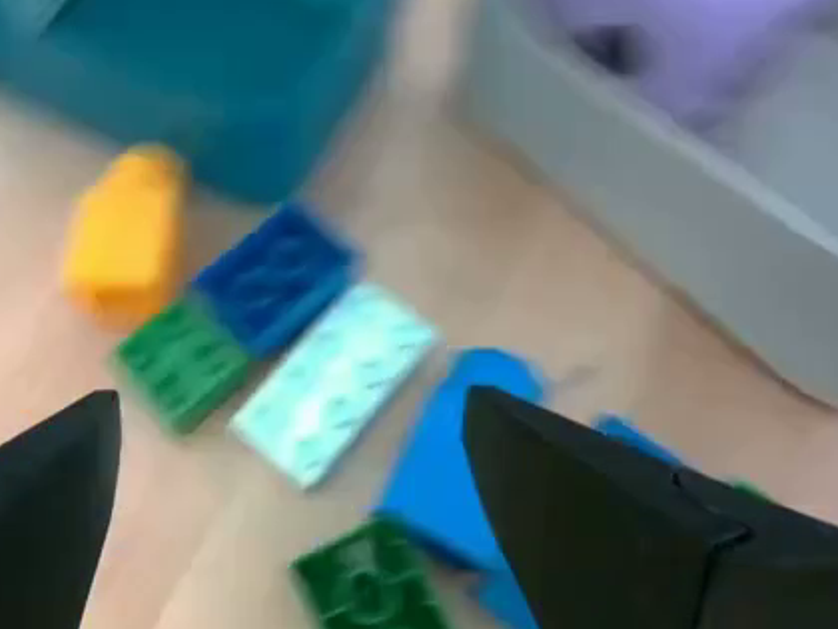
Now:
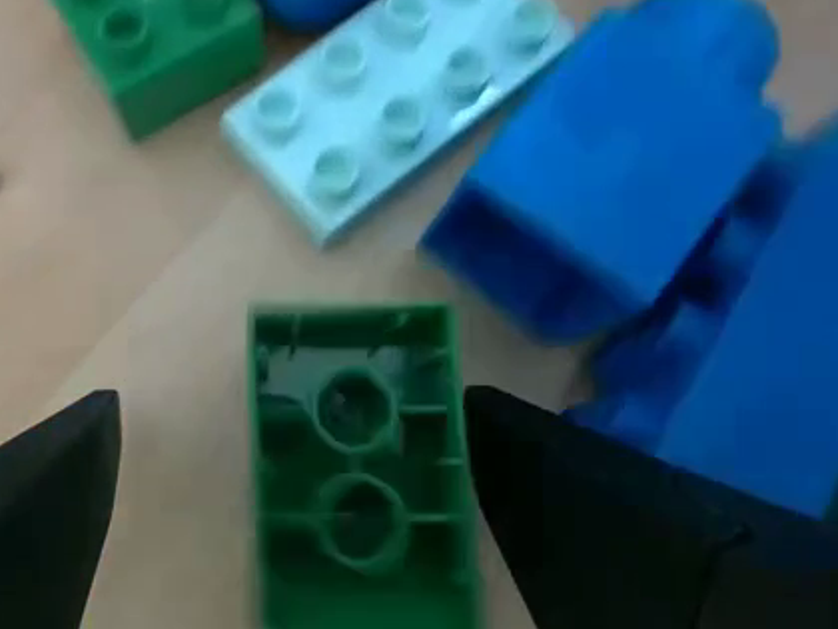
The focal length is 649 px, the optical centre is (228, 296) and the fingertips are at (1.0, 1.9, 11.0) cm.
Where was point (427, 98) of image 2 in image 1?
[352, 390]
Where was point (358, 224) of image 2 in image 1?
[326, 473]
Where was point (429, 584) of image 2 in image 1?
out of view
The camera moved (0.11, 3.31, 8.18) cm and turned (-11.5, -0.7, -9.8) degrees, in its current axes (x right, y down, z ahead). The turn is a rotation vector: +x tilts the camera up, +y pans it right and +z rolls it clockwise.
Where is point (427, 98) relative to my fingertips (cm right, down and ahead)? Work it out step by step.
Match in image 1: (352, 390)
Lens distortion: small
Without the rotation = (352, 390) rotated by (11.5, 0.7, 9.8) degrees = (352, 280)
Shift in y = 280 - 98 = 182 px
Pixels from centre = 280 - 296 = -16 px
Depth = (focal length * move down - pixels from centre * move ahead) / shift = (649 * 3.31 - (-16) * 8.18) / 182 = (2148.19 - (-130.88)) / 182 = 2279.07 / 182 = 12.5 cm
Right of the camera = (x - centre x) * depth / focal length = (427 - 228) * 12.5 / 649 = 3.8 cm
Down from the camera = (y - centre y) * depth / focal length = (98 - 296) * 12.5 / 649 = -3.8 cm
Offset = (right, down, depth) - fingertips = (3.8, -3.8, 12.5) - (1.0, 1.9, 11.0) = (2.8, -5.7, 1.5) cm
If I closed now, would that point be between the fingertips? no
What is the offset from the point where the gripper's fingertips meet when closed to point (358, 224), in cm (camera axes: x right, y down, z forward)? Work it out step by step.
Match in image 1: (326, 473)
Lens distortion: small
Without the rotation = (326, 473) rotated by (11.5, 0.7, 9.8) degrees = (311, 353)
Shift in y = 353 - 224 = 129 px
Pixels from centre = 353 - 296 = 57 px
Depth = (focal length * move down - pixels from centre * move ahead) / shift = (649 * 3.31 - 57 * 8.18) / 129 = (2148.19 - 466.26) / 129 = 1681.93 / 129 = 13.0 cm
Right of the camera = (x - centre x) * depth / focal length = (358 - 228) * 13.0 / 649 = 2.6 cm
Down from the camera = (y - centre y) * depth / focal length = (224 - 296) * 13.0 / 649 = -1.4 cm
Offset = (right, down, depth) - fingertips = (2.6, -1.4, 13.0) - (1.0, 1.9, 11.0) = (1.6, -3.3, 2.0) cm
If I closed now, would that point be between the fingertips? no
